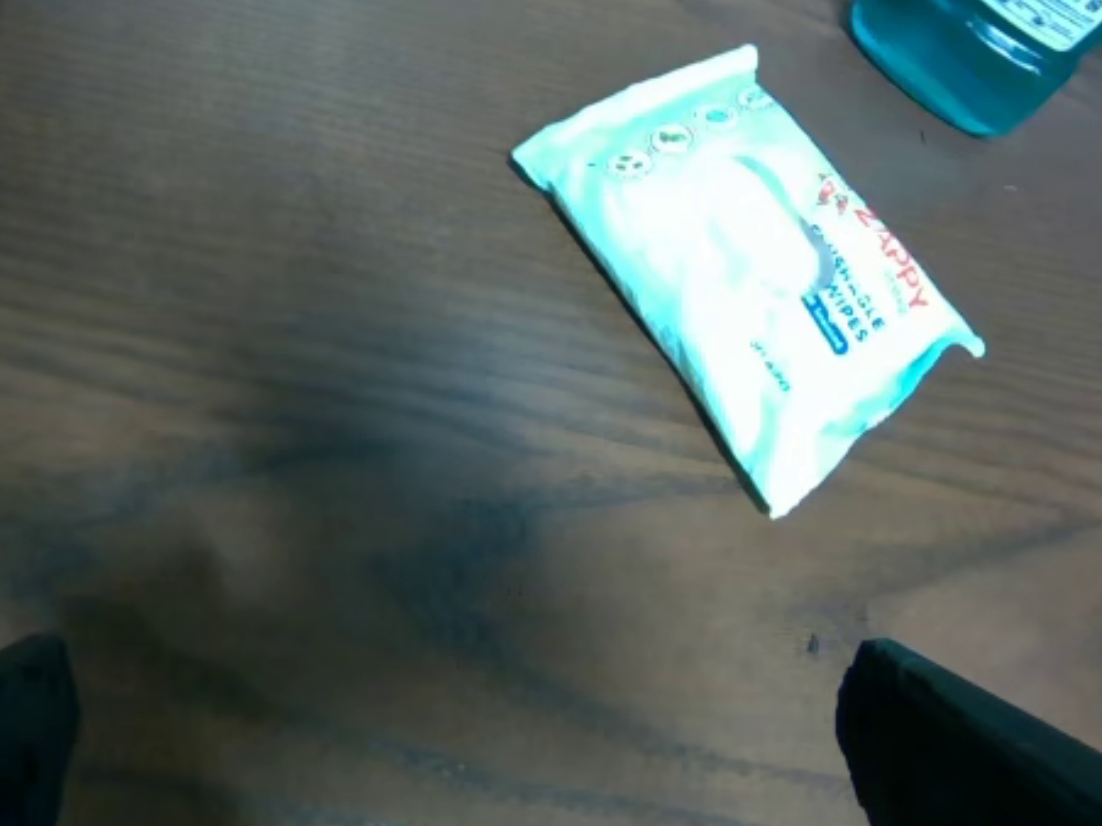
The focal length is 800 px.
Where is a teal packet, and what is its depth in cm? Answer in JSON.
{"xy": [797, 316], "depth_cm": 20.4}
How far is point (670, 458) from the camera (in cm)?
21.8
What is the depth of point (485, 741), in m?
0.179
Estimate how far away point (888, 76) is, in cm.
30.1
